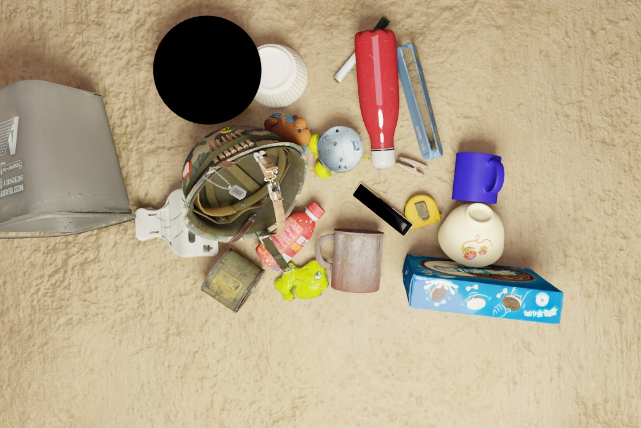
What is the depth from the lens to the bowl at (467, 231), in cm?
97.9
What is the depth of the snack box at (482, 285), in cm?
95.0
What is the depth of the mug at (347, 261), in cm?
100.2
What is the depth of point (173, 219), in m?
0.976
